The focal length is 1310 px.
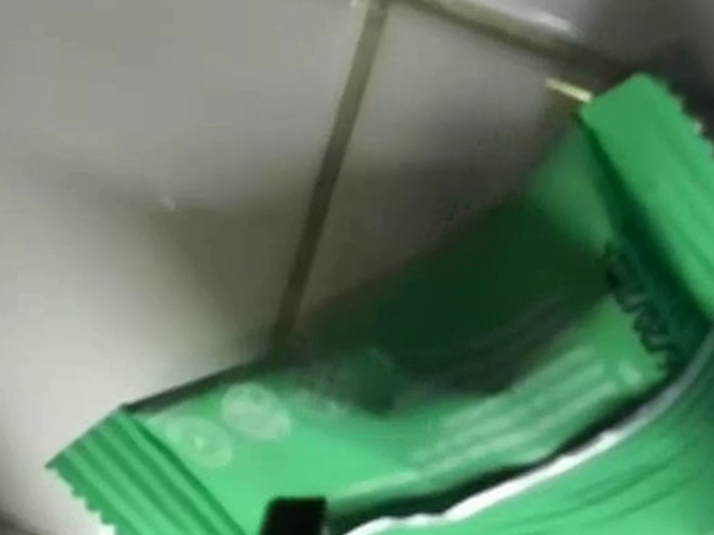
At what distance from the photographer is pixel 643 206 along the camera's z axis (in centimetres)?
15.0

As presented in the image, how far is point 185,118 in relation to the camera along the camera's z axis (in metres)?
0.182

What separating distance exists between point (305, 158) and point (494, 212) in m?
0.028

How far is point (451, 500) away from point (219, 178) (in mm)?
55

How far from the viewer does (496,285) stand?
0.159 m

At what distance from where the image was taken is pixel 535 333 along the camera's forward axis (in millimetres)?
155

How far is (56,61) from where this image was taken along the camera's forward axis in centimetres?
18.6

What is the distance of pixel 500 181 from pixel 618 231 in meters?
0.022

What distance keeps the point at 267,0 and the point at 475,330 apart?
0.167 ft

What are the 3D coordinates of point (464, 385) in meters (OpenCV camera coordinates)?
(0.013, 0.014, 0.157)

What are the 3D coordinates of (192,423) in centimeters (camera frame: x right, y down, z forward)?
(-2.1, 2.0, 17.1)

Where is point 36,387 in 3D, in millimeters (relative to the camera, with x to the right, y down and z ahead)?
(-49, 19, 206)

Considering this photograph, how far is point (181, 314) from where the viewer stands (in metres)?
0.193

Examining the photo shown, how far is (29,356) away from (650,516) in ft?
0.327

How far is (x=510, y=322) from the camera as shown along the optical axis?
0.513ft

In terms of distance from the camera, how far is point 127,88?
18.3 centimetres

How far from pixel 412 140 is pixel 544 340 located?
3.5 cm

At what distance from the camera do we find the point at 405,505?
0.167 metres
